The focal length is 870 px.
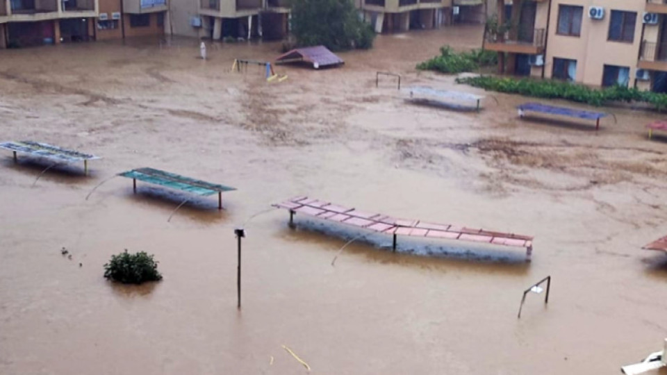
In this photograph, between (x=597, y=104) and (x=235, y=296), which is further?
(x=597, y=104)

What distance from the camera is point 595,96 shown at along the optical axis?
40.2 meters

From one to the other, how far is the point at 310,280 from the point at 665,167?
53.8 ft

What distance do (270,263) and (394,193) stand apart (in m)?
6.80

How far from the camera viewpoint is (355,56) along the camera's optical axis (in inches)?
2094

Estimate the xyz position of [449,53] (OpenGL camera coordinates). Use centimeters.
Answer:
(691, 798, -5156)

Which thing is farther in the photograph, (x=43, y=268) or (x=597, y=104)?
(x=597, y=104)

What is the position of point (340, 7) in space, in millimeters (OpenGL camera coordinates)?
(405, 11013, -53250)

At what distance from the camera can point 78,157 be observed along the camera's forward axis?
92.9 feet

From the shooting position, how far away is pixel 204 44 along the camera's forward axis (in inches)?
2153

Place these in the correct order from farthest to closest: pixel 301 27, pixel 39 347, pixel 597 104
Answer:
pixel 301 27 → pixel 597 104 → pixel 39 347

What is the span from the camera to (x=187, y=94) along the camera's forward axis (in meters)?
41.0

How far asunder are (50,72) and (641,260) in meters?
32.6

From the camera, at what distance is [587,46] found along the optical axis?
4347cm

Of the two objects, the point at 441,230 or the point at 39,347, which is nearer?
the point at 39,347

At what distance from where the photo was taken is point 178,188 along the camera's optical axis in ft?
83.9

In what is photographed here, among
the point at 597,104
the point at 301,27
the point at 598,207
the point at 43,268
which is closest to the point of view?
the point at 43,268

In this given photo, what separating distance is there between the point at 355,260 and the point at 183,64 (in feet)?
96.0

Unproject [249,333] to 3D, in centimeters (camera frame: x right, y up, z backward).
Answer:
(-176, -305, -1809)

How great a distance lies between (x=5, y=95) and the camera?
3912 cm

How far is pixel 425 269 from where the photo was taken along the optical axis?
21.6 m

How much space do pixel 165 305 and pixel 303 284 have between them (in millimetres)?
3299

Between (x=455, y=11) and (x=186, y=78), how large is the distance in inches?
1256
